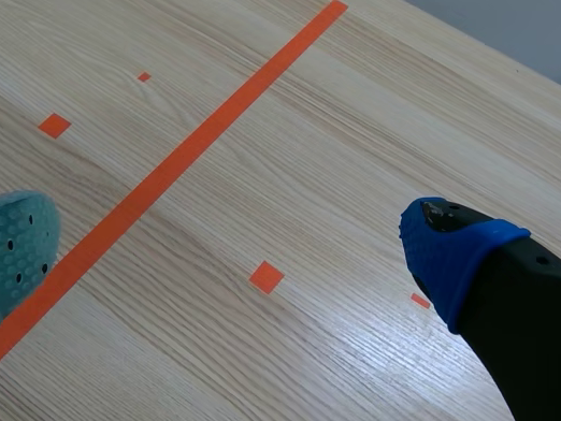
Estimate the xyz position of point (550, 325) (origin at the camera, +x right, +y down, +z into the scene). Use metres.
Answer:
(0.044, 0.019, 0.070)

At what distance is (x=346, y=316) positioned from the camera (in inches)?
12.27

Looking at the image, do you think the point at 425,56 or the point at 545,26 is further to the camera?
the point at 545,26

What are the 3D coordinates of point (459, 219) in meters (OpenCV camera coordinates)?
(0.038, 0.002, 0.091)

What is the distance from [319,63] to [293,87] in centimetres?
4.6

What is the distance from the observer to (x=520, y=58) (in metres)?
1.255

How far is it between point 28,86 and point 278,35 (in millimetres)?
244

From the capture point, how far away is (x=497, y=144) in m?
0.419

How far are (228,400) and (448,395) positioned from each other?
15.4cm

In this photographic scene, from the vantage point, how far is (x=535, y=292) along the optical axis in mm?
73

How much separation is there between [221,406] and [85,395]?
3.33 inches

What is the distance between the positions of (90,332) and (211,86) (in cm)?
23.4

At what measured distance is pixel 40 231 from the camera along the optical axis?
10.3cm

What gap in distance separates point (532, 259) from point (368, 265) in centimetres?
26.0

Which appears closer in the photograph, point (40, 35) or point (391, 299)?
point (391, 299)

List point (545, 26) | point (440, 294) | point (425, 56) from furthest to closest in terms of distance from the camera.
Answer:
1. point (545, 26)
2. point (425, 56)
3. point (440, 294)

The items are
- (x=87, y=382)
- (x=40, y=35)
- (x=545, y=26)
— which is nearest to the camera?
(x=87, y=382)

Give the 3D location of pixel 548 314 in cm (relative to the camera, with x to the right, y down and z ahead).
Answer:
(4.4, 1.7, 7.0)

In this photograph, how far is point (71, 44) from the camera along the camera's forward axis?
15.00 inches

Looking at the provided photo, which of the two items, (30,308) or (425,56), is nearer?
(30,308)

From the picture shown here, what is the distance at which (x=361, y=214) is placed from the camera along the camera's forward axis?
35.4 centimetres

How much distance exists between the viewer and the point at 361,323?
1.020ft

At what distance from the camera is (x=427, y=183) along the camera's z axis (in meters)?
0.381
